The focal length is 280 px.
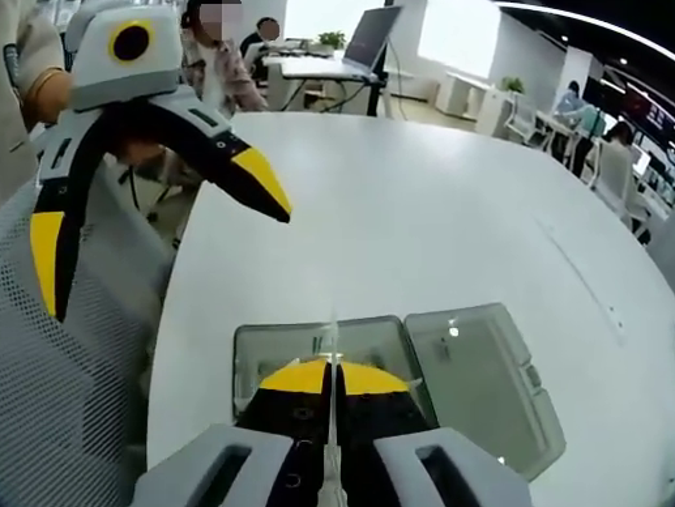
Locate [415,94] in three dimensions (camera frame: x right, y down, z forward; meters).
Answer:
(1.444, -2.870, 4.290)

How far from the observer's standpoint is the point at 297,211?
33.8 centimetres

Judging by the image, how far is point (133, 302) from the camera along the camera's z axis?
0.655 feet

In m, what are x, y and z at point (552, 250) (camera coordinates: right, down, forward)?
(0.358, 0.000, 0.357)

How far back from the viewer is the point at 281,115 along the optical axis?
612 mm

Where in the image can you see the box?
(269, 352)

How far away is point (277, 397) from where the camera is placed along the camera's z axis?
0.249 ft

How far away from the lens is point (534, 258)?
33.4cm

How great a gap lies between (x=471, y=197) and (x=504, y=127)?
3.584 metres

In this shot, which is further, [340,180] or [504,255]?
[340,180]

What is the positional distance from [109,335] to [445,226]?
1.314 ft

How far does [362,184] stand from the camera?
1.327 feet

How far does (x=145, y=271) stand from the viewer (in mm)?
222

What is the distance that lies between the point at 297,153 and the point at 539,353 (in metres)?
0.468

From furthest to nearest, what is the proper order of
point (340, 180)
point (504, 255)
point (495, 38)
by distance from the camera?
1. point (495, 38)
2. point (340, 180)
3. point (504, 255)

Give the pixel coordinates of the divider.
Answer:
(333, 340)

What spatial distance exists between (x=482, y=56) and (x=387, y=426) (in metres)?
5.869

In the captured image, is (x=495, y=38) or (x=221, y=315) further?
(x=495, y=38)

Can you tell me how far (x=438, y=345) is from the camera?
0.640 feet
